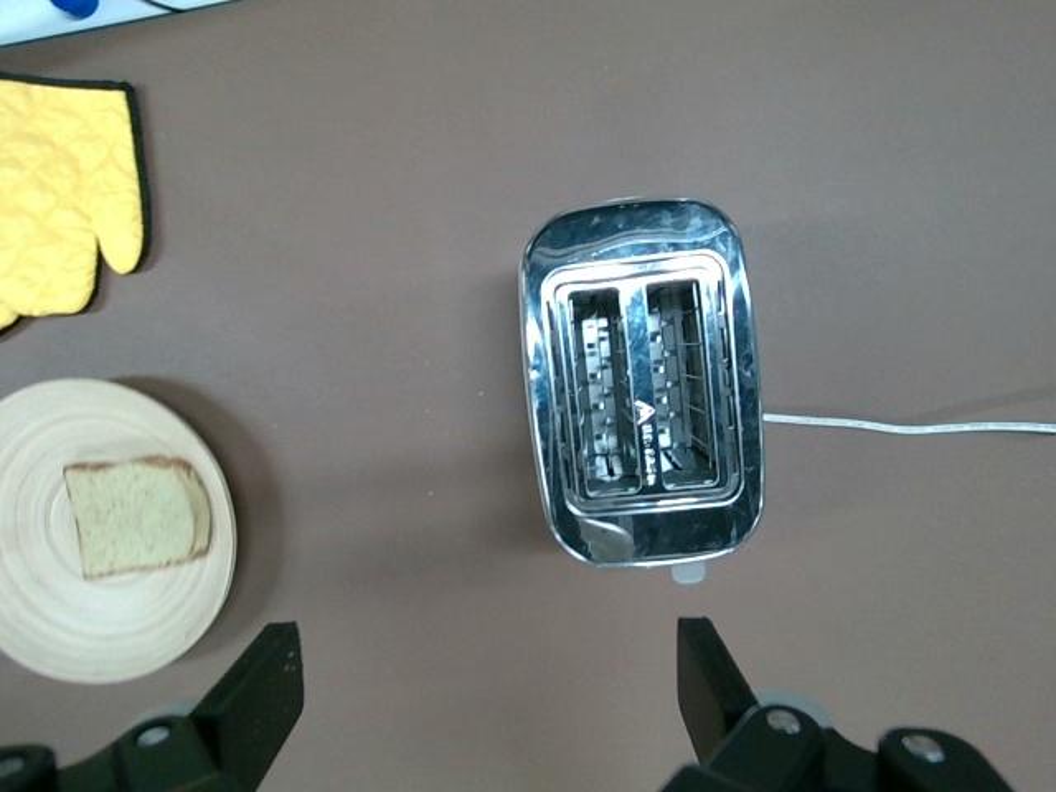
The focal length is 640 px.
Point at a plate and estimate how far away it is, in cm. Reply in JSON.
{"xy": [116, 627], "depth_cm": 64.5}
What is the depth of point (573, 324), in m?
0.436
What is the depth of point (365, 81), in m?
0.602
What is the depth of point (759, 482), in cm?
43.0
